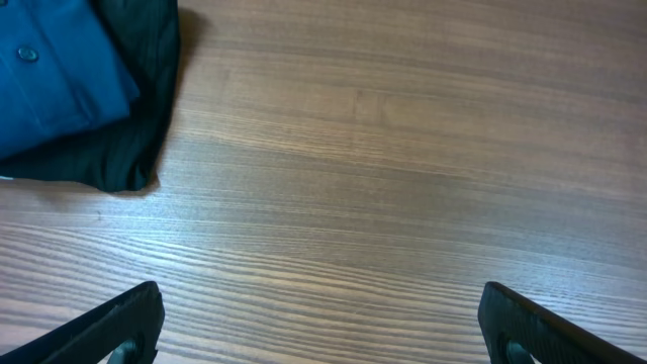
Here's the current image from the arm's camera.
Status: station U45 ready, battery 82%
> Horizontal and vertical move so the jaws point at the blue shirt at (56, 70) (cm)? No need to be exact. Return JSON. Use signs: + is right and down.
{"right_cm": -23, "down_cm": -4}
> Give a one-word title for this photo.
Fabric
> The black garment at (142, 111) — left of the gripper or not? Return JSON.
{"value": true}
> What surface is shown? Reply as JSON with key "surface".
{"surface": "wood"}
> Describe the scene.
A wooden surface with visible grain fills most of the view. Dark and blue fabric, with a button on the blue part, lies in the upper left corner. Two black gripper fingers show at the bottom corners.
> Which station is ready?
Station U45 is ready.
> Give the depth of the black garment at (142, 111) relative to the camera. (Unit: cm) No need to be exact. Return JSON.
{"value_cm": 35}
